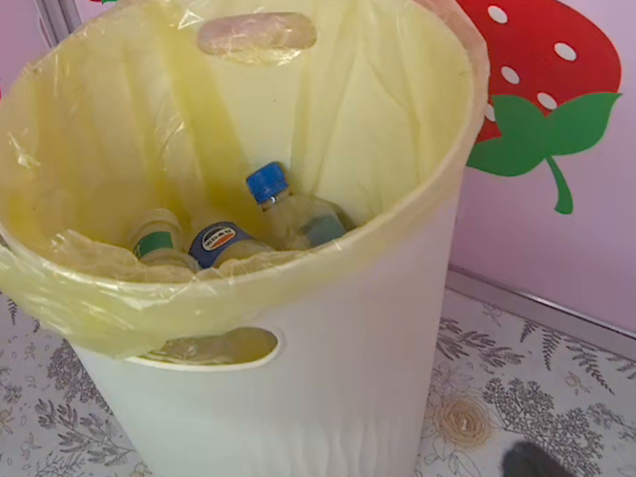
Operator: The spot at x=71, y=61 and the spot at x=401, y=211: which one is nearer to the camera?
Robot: The spot at x=401, y=211.
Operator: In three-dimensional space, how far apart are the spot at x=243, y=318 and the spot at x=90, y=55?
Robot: Approx. 24.0 centimetres.
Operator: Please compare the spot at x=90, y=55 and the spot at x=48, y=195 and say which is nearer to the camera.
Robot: The spot at x=48, y=195.
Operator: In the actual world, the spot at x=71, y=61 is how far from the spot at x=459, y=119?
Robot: Approx. 24.5 centimetres.
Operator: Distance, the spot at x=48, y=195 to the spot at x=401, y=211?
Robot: Approx. 20.5 centimetres.
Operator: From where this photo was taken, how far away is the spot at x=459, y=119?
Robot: Approx. 29.8 centimetres.
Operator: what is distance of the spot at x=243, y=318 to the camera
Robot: Approx. 23.6 centimetres.
